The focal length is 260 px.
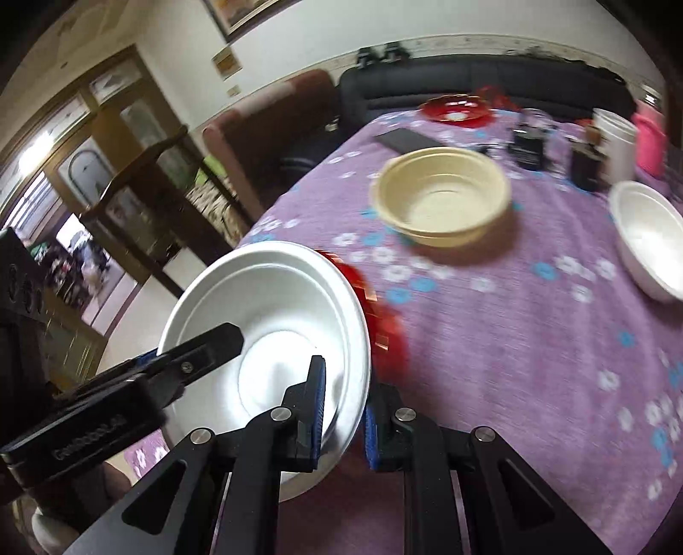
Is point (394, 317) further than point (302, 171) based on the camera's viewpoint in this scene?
No

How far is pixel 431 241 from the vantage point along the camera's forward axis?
0.227 meters

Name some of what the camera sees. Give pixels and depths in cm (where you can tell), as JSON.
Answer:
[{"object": "white cup", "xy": [617, 145]}, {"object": "dark phone", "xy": [401, 139], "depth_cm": 42.1}, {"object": "cream bowl", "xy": [444, 197], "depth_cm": 28.0}, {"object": "small red plate", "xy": [455, 110], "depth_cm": 45.3}, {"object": "purple flowered tablecloth", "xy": [512, 325], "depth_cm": 17.5}, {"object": "pink bottle", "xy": [649, 137]}]

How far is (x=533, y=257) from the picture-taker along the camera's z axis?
19.9cm

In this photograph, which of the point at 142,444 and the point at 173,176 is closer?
the point at 142,444

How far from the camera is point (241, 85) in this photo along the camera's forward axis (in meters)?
1.669

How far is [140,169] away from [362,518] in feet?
2.819

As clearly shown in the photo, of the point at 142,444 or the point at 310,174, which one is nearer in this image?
the point at 142,444

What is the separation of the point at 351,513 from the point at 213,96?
119.56 inches

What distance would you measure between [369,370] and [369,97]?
62.85 inches

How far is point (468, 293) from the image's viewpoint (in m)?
0.207

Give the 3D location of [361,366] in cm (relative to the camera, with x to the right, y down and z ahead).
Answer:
(0.8, 2.5, 9.1)

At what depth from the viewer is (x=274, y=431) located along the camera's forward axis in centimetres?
6.9

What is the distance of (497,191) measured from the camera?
0.209 metres

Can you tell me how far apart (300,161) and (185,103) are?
92.89 inches

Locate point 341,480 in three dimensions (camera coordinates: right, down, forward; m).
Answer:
(0.003, 0.130, 0.151)

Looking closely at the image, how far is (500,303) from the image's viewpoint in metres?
0.190

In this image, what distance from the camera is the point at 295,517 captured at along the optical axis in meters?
0.139
